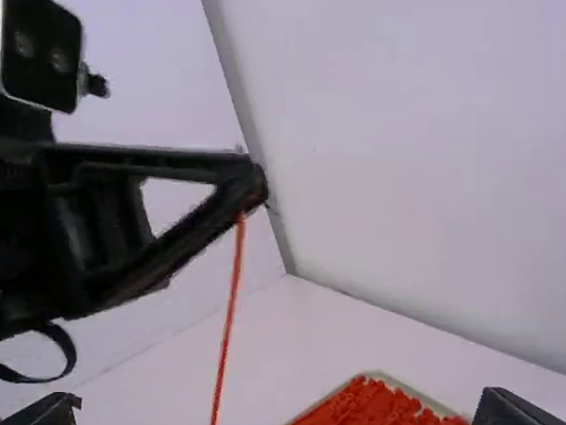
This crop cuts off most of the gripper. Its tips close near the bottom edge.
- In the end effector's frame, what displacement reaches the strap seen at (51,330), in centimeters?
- 8.8 centimeters to the left, 2.2 centimeters down, 6.3 centimeters forward
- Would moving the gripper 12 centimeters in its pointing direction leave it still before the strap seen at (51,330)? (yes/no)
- no
